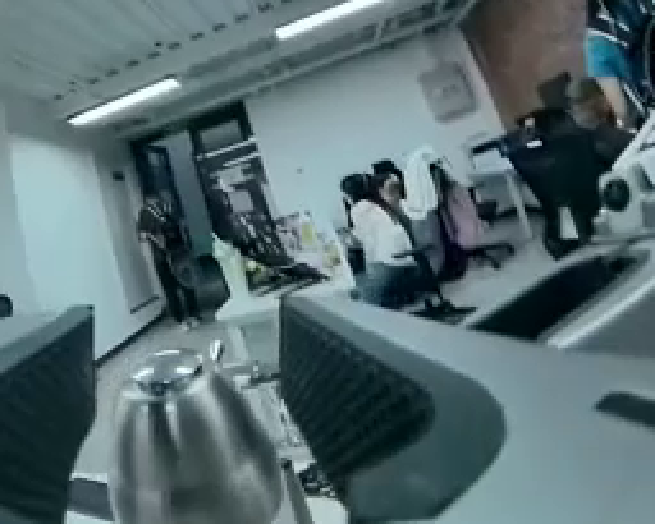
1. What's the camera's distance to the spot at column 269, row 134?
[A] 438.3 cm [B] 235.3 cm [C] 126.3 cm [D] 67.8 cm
[A]
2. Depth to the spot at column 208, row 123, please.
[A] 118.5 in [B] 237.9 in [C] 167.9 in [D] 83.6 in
[C]
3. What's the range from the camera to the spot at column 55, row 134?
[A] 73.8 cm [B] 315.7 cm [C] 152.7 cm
[B]
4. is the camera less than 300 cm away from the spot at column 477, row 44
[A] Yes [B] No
[B]
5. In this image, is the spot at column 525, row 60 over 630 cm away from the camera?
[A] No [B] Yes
[A]
